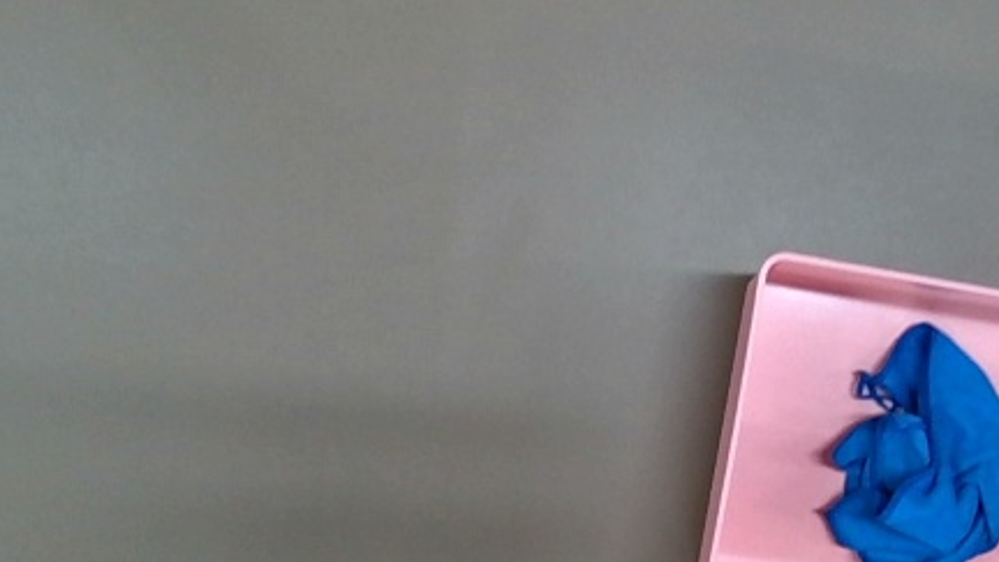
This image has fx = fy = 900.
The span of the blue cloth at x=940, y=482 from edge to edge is 15 centimeters.
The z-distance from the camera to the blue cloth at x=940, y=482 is 59 centimeters.
